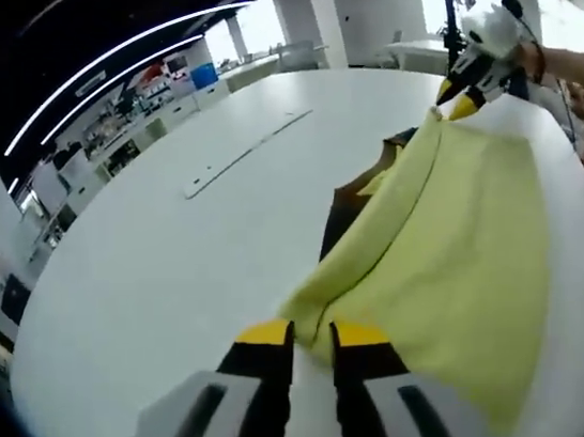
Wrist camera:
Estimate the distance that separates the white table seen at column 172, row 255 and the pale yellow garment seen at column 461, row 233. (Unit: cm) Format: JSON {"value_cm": 28.5}
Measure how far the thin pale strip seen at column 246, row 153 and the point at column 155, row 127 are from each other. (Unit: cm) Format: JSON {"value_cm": 223.9}
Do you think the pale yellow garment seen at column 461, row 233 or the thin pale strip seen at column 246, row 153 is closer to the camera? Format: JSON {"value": "pale yellow garment"}
